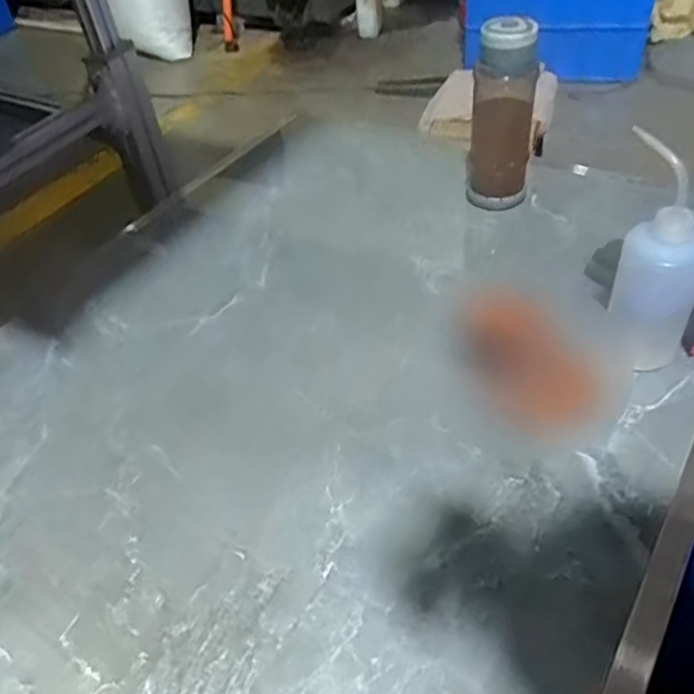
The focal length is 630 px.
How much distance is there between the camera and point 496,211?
34.64 inches

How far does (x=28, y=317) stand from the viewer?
2.00m

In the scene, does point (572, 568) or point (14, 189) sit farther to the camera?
point (14, 189)

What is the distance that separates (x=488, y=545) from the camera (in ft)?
1.72

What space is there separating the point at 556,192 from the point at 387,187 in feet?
0.81

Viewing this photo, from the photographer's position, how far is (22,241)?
6.171ft

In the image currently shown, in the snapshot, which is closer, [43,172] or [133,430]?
[133,430]

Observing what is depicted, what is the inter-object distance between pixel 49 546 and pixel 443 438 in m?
0.37

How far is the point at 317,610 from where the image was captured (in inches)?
19.77

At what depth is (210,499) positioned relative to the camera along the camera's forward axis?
0.59 metres

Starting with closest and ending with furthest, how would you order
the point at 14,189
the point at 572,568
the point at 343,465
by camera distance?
the point at 572,568 → the point at 343,465 → the point at 14,189

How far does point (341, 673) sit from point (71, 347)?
1.647ft

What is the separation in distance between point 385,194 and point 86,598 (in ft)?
2.16

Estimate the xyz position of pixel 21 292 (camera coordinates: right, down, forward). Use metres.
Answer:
(-1.014, -0.171, 1.968)

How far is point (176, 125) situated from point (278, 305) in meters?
2.10

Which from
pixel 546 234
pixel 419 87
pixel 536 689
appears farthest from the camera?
pixel 419 87

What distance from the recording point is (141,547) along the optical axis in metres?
0.56

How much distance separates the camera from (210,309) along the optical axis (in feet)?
2.59

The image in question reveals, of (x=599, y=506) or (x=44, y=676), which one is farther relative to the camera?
(x=599, y=506)

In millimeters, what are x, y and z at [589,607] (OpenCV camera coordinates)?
(183, 197, 480)

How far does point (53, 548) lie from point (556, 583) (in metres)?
0.43

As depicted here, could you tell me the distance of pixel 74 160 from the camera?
1.95 meters

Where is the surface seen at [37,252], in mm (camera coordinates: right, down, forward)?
(-937, -287, 1909)
